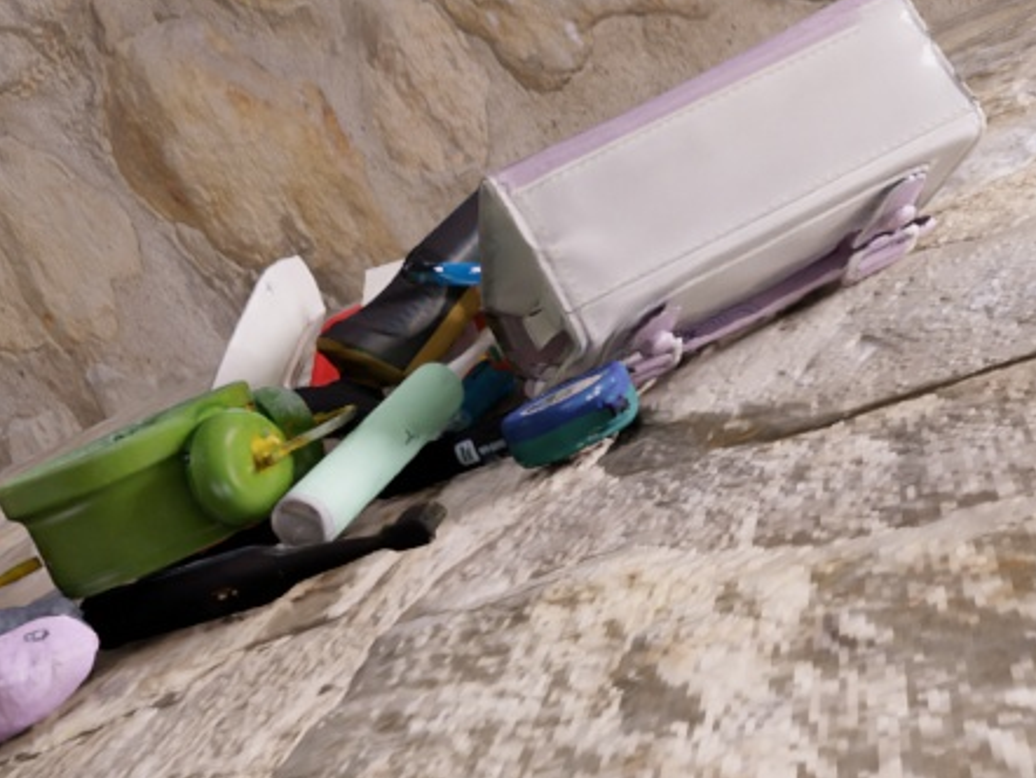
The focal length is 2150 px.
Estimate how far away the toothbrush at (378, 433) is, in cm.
92.4
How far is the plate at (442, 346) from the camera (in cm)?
117.3
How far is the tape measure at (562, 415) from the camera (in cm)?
83.6
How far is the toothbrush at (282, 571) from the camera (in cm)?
83.8
